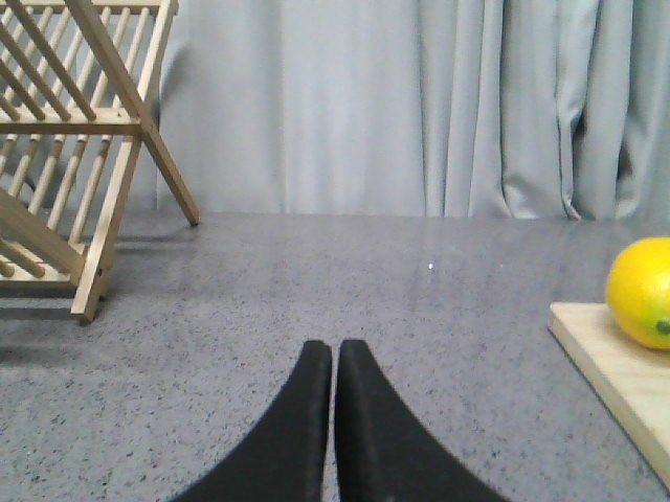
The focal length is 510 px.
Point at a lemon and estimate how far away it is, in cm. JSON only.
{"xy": [641, 290], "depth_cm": 30.7}
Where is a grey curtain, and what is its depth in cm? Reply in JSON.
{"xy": [420, 104], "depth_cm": 67.9}
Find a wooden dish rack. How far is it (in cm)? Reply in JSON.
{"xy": [73, 157], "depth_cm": 47.7}
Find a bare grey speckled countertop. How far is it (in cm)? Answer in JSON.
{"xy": [314, 281], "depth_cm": 48.0}
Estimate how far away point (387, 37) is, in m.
0.648
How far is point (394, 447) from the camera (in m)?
0.069
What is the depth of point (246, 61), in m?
0.665
